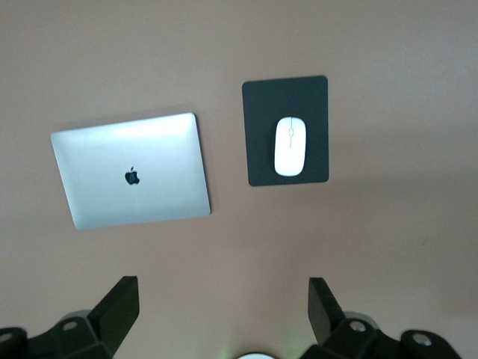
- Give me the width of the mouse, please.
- About 2.3 inches
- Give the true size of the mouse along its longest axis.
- About 4.5 inches
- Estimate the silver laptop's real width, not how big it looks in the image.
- About 8.3 inches
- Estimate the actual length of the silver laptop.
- About 12.0 inches
